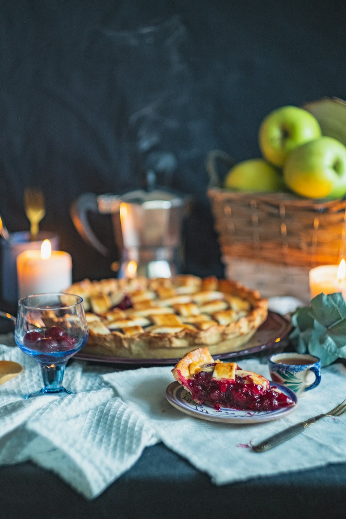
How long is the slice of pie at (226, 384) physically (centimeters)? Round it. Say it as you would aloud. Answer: Thirteen centimetres
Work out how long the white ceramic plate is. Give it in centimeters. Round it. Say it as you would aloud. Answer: Thirteen centimetres
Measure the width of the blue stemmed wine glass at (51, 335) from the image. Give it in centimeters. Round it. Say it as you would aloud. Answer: Eight centimetres
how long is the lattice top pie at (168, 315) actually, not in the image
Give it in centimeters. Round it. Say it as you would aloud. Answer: Twenty-five centimetres
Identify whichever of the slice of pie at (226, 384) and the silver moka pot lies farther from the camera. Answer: The silver moka pot
